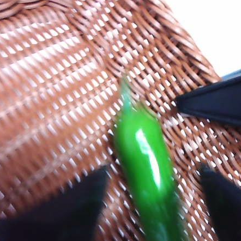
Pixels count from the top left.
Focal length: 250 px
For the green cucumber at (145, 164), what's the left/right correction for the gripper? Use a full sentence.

The sideways correction needed to align the end effector with the green cucumber at (145, 164) is 0.5 cm to the left.

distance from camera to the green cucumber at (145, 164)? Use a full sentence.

From the viewpoint of this photo, the green cucumber at (145, 164) is 14.1 cm away.

